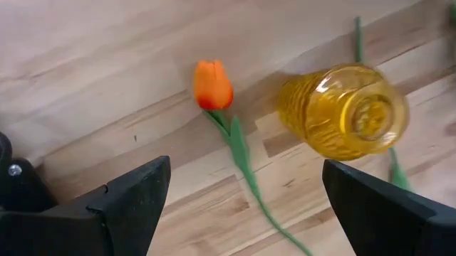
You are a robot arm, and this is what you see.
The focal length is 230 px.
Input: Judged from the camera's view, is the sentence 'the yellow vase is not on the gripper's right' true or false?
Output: False
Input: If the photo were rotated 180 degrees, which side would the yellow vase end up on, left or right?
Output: Left
